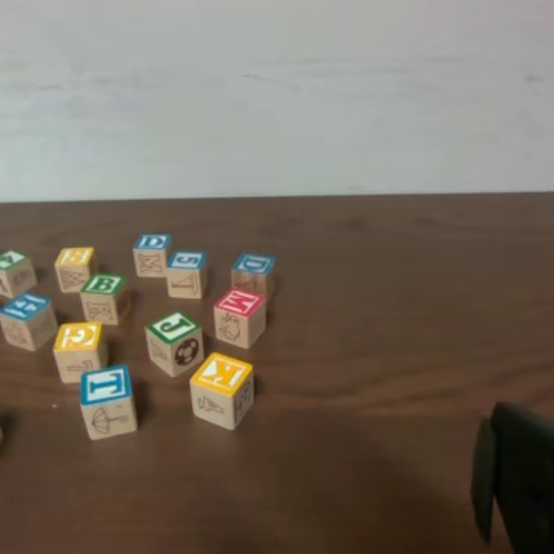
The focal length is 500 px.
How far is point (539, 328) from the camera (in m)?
0.380
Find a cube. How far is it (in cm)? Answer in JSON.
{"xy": [220, 385], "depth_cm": 30.0}
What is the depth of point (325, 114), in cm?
57.4
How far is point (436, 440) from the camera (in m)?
0.296
